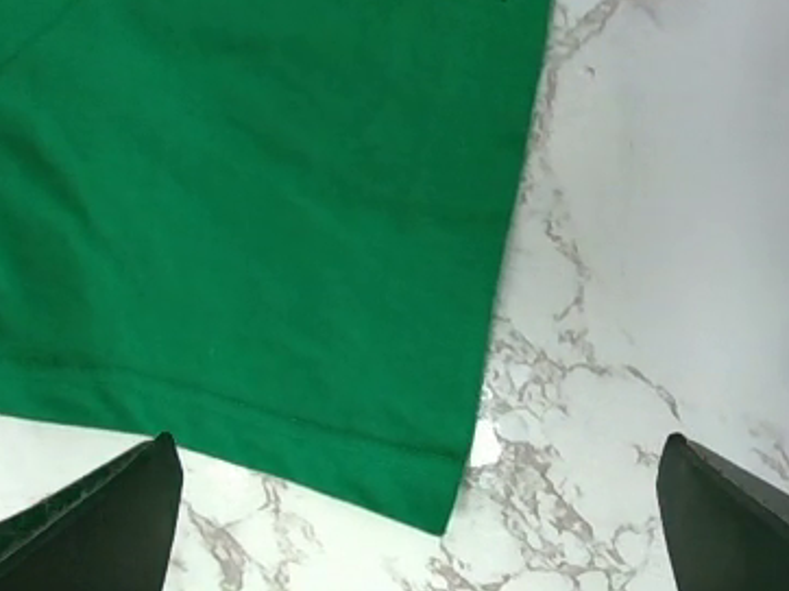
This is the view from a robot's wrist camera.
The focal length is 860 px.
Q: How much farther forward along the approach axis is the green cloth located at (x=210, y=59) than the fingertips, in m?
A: ~0.106 m.
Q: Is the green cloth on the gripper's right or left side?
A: Left.
